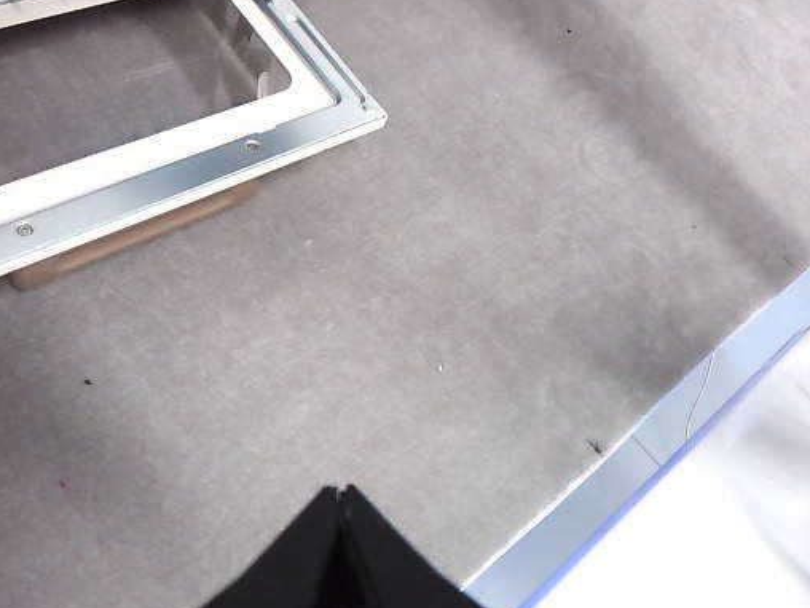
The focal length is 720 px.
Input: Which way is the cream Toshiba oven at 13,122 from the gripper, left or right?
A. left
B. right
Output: A. left
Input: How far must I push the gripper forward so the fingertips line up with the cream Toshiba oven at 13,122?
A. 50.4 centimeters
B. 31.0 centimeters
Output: B. 31.0 centimeters
